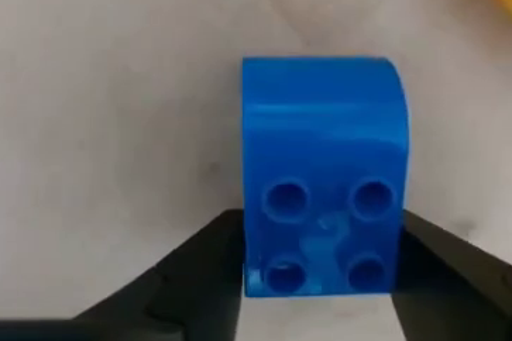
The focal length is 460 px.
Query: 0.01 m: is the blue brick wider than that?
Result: yes
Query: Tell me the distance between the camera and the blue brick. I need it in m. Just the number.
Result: 0.081
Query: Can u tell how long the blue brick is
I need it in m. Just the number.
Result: 0.047
